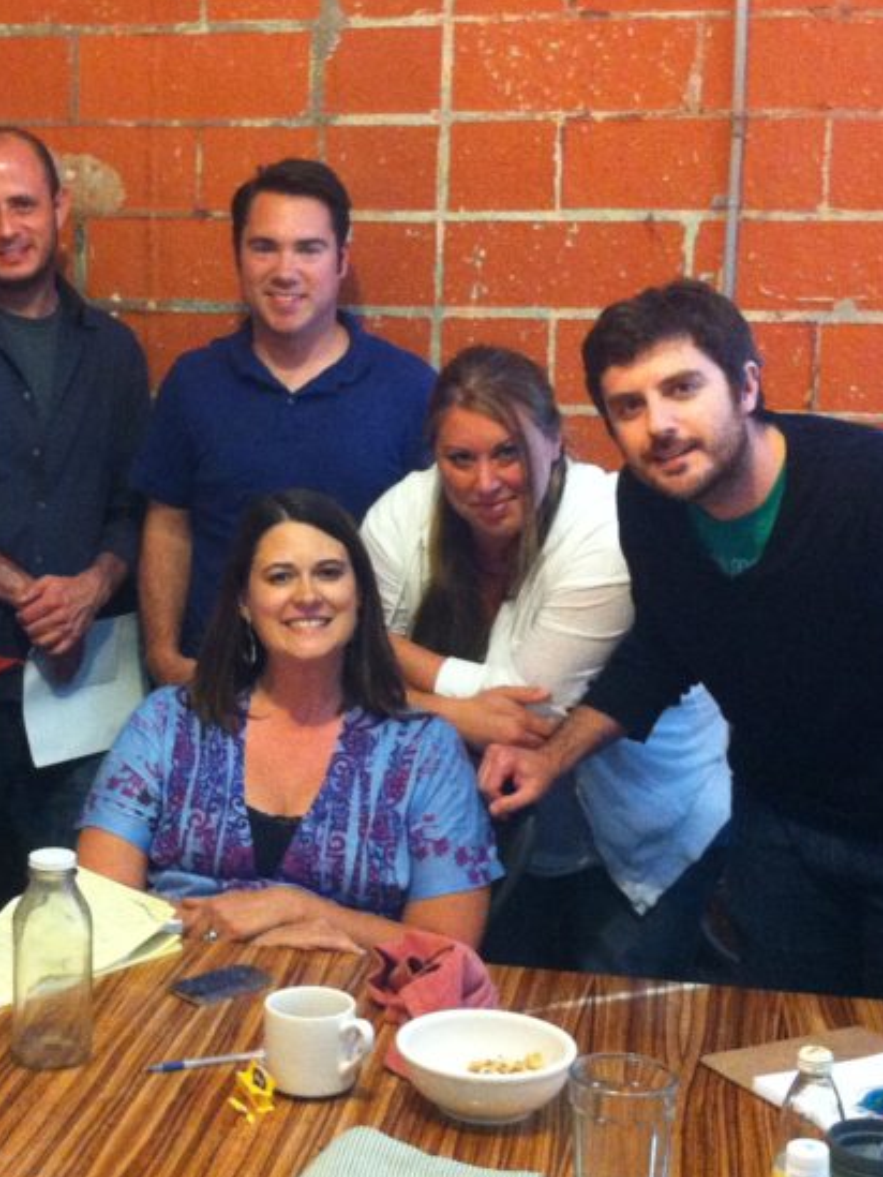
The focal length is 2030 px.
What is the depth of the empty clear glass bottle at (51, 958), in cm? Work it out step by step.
Edges: (55, 847), (50, 1069)
Physical size: about 21.1 cm
Apparent size = sqrt((55 - 50)^2 + (1069 - 847)^2) = 222 px
Depth = focal length * physical size / apparent size = 2030 * 21.1 / 222 = 192.9 cm
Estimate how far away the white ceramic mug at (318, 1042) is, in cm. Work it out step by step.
Edges: (318, 985), (318, 1100)
Physical size: about 10.3 cm
Apparent size = 1100 - 985 = 115 px
Depth = focal length * physical size / apparent size = 2030 * 10.3 / 115 = 181.8 cm
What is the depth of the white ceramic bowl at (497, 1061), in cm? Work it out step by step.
Edges: (394, 1056), (578, 1056)
Physical size: about 16.4 cm
Apparent size = 578 - 394 = 184 px
Depth = focal length * physical size / apparent size = 2030 * 16.4 / 184 = 180.9 cm
